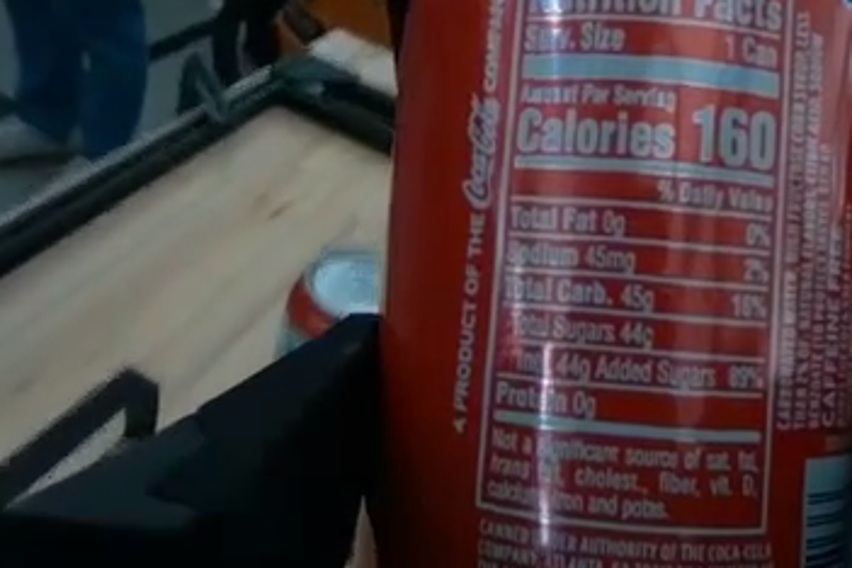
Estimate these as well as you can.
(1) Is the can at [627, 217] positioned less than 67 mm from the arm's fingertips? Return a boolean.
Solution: true
